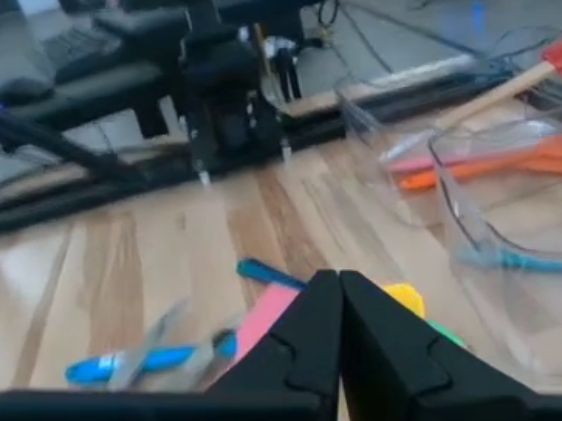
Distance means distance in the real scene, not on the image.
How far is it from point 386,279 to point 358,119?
288 mm

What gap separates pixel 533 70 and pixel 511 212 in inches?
5.97

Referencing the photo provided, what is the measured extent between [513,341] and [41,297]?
417 mm

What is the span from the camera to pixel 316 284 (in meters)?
0.10

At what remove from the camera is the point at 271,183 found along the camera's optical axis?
58.9cm

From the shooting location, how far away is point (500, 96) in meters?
0.51

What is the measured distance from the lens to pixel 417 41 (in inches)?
142.33

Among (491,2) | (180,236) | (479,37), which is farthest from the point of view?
(491,2)

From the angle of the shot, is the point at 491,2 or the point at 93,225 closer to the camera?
the point at 93,225

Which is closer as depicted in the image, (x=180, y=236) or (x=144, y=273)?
(x=144, y=273)

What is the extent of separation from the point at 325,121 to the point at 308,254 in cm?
26.6

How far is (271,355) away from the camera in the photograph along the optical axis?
0.223 feet

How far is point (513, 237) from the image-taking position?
425 mm

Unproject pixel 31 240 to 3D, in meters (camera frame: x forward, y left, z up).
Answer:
(0.592, 0.290, -0.035)

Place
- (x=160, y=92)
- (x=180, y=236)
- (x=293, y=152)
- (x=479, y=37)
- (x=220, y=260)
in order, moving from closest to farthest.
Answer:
(x=220, y=260) → (x=180, y=236) → (x=293, y=152) → (x=160, y=92) → (x=479, y=37)

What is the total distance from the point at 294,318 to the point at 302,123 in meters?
0.61

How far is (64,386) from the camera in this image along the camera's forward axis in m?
0.39

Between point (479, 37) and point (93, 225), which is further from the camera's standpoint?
point (479, 37)

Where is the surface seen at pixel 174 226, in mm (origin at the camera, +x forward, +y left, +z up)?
(552, 116, -17)

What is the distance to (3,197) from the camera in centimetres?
65.8

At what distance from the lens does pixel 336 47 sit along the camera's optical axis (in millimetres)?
3817

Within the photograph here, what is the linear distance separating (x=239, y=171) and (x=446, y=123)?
254mm

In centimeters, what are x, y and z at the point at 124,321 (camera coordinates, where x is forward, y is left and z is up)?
(43.6, 13.4, -9.5)
